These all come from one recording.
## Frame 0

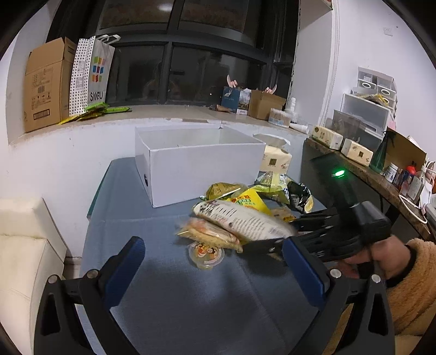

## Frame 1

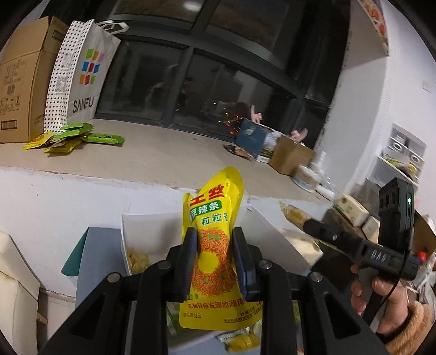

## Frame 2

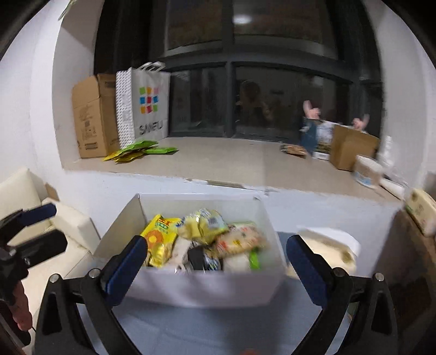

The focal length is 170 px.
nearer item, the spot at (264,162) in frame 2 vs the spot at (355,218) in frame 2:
spot at (355,218) in frame 2
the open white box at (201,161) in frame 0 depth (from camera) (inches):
13
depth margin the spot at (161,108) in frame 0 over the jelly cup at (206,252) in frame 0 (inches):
19
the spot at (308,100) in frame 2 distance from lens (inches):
26
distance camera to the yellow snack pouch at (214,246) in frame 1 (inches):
4
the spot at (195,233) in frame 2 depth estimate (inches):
12
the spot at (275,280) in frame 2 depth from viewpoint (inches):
7
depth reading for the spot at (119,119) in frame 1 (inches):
27
